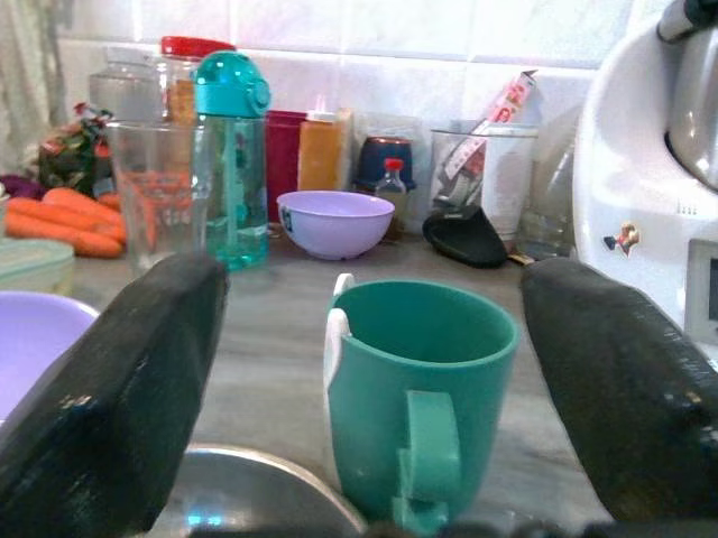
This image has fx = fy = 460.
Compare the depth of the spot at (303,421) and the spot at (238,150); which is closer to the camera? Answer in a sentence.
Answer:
Comparing how far the spot at (303,421) and the spot at (238,150) are from the camera, the nearer is the spot at (303,421).
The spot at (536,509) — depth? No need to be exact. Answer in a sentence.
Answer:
From the viewpoint of this photo, the spot at (536,509) is 21cm away.
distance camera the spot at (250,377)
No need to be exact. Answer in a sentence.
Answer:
The range from the camera to the spot at (250,377) is 30cm.
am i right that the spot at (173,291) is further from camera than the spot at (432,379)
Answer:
No.
